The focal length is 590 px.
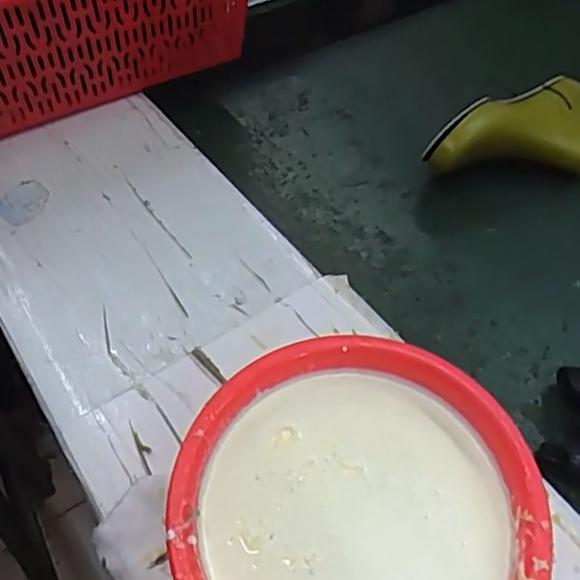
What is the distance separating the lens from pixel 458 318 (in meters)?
0.513

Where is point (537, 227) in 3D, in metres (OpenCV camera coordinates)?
(0.245, -0.062, 0.581)

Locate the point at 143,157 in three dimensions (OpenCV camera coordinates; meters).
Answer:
(-0.144, -0.130, 0.585)

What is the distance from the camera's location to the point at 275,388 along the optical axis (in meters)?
0.366

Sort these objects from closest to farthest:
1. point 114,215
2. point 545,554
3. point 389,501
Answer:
1. point 545,554
2. point 389,501
3. point 114,215

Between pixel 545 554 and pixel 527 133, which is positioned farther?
pixel 527 133

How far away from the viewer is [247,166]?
64.4 cm

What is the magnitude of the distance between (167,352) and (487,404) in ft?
0.774

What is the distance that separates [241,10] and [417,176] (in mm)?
278

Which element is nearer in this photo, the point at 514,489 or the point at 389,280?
the point at 514,489

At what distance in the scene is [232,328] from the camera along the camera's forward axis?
461 millimetres

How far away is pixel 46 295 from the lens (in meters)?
0.490

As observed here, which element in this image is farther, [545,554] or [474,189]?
[474,189]

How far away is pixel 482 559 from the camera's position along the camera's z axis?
12.18 inches

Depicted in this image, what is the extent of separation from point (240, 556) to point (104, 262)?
0.283 meters

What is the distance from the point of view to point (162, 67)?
2.169 feet

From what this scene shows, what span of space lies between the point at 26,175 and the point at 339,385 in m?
0.382

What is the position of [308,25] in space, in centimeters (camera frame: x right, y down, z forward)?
(2.8, -41.1, 91.5)

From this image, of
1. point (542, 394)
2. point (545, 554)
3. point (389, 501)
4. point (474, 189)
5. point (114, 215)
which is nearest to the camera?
point (545, 554)

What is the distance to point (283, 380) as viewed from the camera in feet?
1.206

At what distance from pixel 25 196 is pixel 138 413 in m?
0.261

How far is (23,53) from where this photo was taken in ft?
1.789

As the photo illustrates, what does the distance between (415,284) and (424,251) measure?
0.043 m
